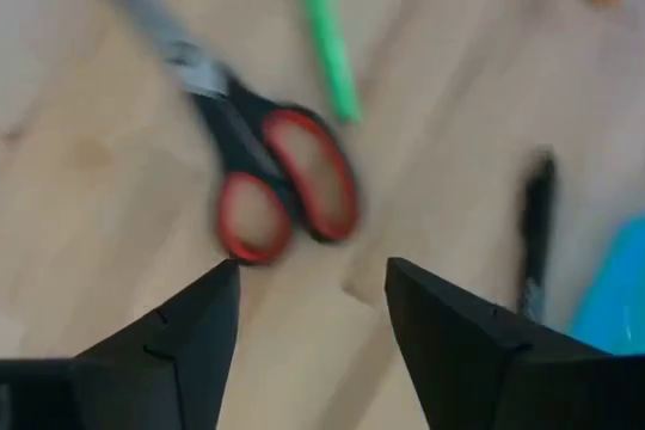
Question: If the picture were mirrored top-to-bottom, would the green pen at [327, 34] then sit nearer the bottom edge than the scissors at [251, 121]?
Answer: yes

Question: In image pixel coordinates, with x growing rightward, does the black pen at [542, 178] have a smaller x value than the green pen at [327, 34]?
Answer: no

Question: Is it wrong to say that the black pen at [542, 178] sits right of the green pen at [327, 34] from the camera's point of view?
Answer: no

